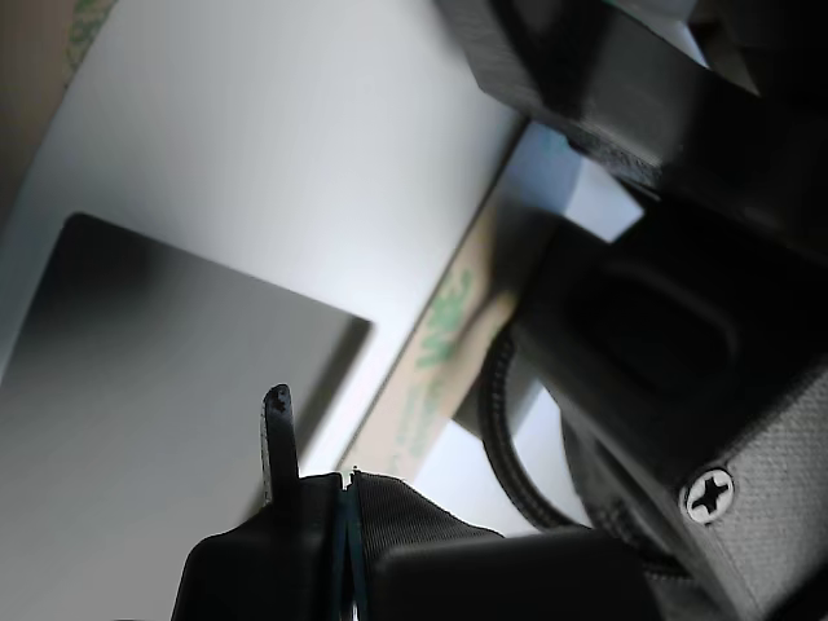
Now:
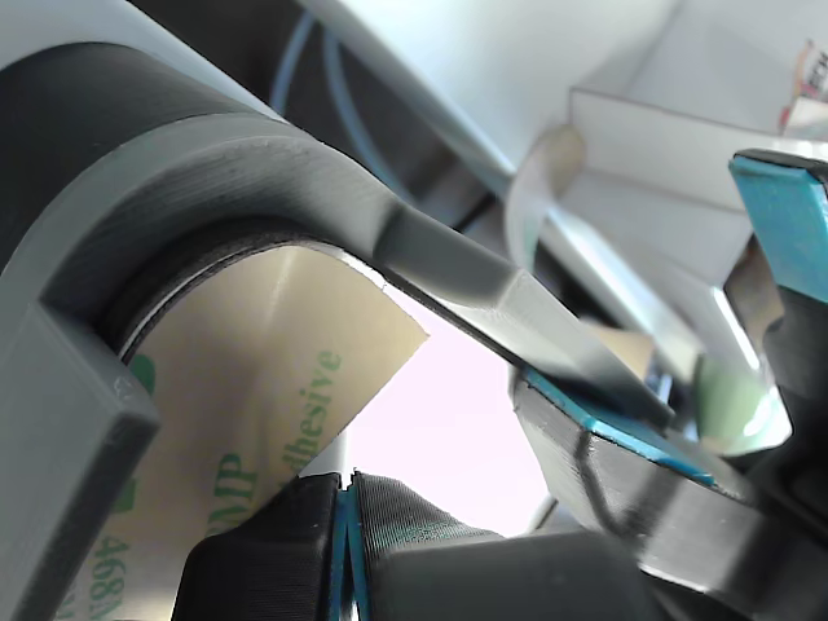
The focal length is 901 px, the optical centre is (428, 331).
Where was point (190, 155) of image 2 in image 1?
out of view
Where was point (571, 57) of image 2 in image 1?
out of view
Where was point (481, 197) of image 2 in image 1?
out of view
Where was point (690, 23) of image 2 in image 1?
out of view
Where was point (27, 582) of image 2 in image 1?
out of view
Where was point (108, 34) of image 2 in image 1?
out of view
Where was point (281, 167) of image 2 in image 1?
out of view
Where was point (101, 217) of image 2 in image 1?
out of view
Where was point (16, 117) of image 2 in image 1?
out of view
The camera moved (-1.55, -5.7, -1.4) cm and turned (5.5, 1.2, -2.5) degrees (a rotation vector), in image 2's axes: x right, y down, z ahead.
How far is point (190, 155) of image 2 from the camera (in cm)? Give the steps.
Same point in image 1: out of view, so can't triangulate
Depth by eye ≈ 9.5 cm
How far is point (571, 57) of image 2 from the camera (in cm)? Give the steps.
Same point in image 1: out of view, so can't triangulate
Depth by eye ≈ 29.9 cm
